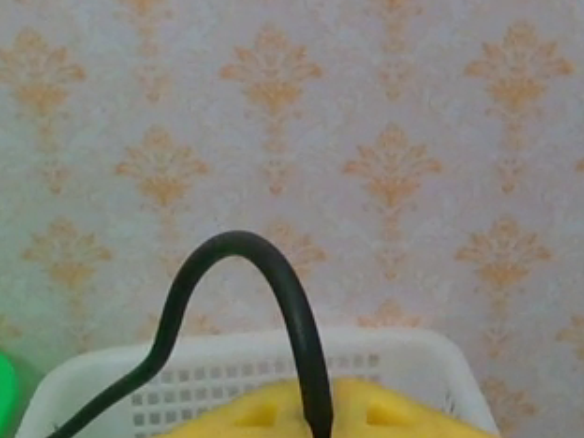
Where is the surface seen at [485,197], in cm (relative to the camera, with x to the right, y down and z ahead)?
(12.0, -1.4, 44.9)

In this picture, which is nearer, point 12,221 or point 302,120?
point 302,120

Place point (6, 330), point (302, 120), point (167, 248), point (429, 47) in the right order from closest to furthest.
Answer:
point (429, 47)
point (302, 120)
point (167, 248)
point (6, 330)

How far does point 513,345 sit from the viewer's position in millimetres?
498

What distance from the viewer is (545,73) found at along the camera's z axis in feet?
1.342

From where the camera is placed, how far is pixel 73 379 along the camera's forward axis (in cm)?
47.4

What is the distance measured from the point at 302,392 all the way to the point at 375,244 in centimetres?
38.9

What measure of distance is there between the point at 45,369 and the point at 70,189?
14.6 centimetres

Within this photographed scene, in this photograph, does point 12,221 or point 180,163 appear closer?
point 180,163

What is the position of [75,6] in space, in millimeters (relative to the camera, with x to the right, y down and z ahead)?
(-124, -122, 415)

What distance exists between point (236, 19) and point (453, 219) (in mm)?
182

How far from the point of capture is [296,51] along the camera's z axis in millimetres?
416

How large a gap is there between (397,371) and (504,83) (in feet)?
0.658

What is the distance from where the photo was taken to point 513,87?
1.360 feet

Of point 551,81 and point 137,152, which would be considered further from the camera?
point 137,152

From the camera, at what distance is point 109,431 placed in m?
0.489

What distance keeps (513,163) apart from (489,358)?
0.474ft

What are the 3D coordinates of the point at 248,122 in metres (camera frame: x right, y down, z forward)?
(-0.026, -0.059, 0.440)

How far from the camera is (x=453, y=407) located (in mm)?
445

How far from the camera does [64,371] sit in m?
0.474

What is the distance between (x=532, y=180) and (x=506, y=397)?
0.167 m

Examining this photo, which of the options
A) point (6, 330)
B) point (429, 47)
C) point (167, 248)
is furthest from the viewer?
point (6, 330)

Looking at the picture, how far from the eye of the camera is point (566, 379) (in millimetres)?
507
